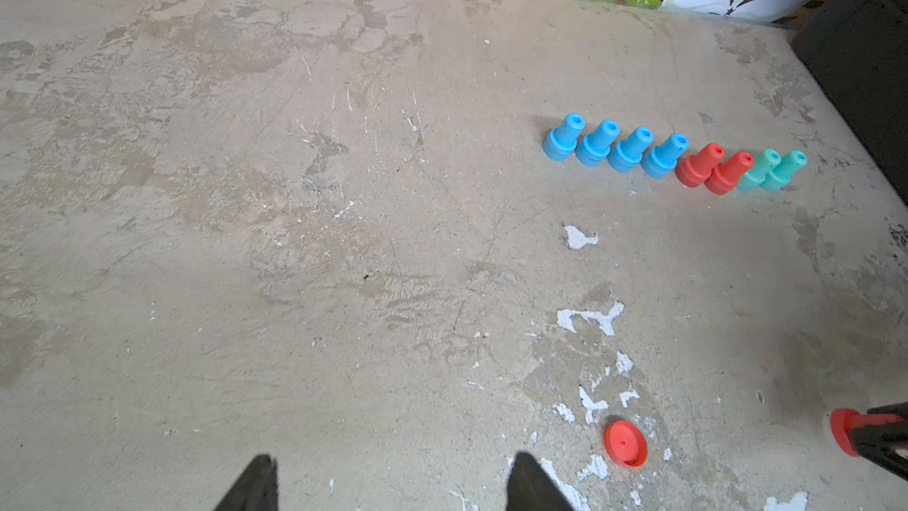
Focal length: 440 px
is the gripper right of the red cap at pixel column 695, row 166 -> No.
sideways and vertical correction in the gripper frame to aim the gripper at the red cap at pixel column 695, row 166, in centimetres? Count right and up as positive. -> [28.0, -5.2]
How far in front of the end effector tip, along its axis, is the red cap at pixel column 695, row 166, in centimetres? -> 33.3
